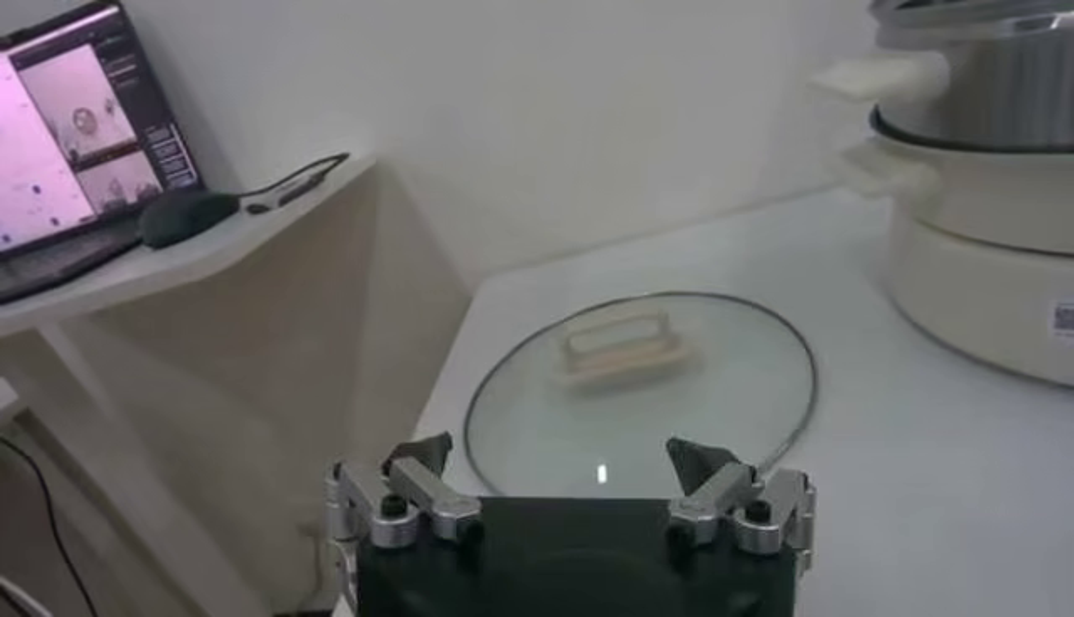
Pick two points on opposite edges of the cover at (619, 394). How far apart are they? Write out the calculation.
Real span ~ 28.4 cm
Edge pixels: (474, 394), (816, 394)
Span in the image = 816 - 474 = 342 px
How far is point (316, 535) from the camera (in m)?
1.083
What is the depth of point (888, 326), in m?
0.418
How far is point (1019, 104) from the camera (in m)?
0.265
